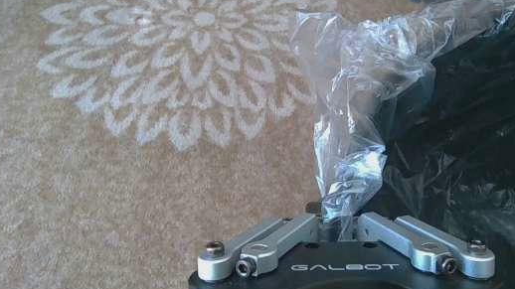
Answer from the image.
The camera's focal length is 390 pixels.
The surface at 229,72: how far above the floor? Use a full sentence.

Measured up from the floor, the surface at 229,72 is at 0.0 cm.

